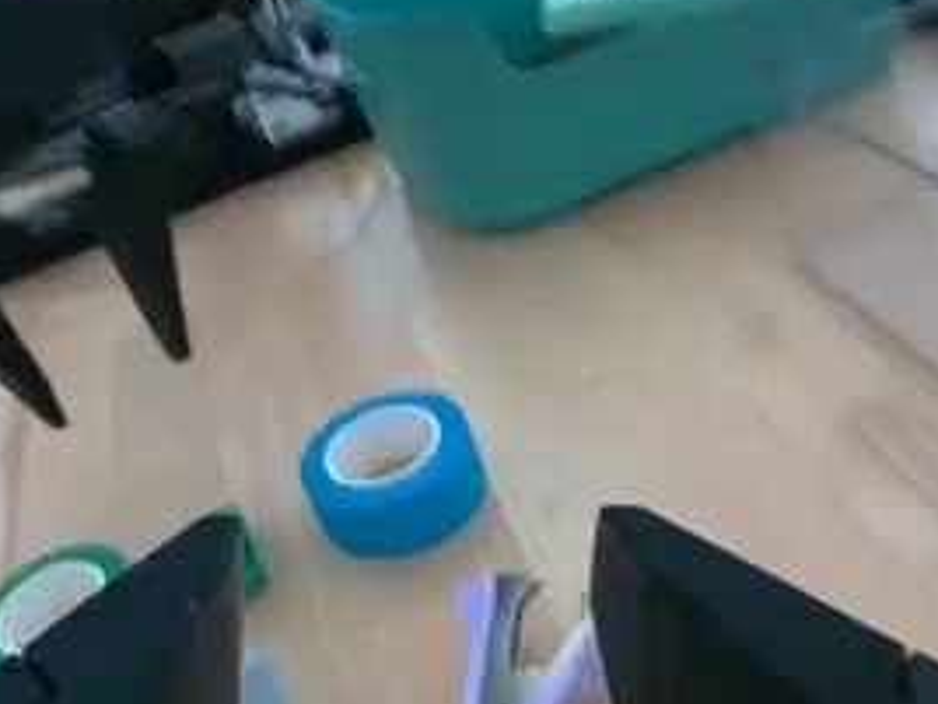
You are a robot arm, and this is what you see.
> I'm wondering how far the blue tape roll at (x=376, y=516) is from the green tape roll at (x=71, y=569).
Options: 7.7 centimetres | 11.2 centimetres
11.2 centimetres
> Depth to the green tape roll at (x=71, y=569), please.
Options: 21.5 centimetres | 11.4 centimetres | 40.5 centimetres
40.5 centimetres
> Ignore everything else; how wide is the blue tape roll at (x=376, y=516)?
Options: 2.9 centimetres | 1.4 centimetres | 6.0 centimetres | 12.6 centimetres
6.0 centimetres
